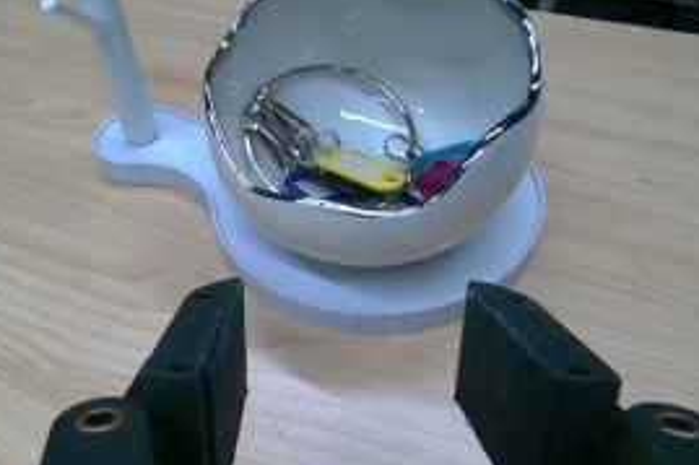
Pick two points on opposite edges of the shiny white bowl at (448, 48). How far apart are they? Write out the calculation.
Actual span ≈ 12.1 cm
Edges: (209, 131), (536, 131)
Span in the image = 536 − 209 = 327 px
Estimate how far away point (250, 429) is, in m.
0.228
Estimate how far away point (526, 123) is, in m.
0.196
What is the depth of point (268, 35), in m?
0.250
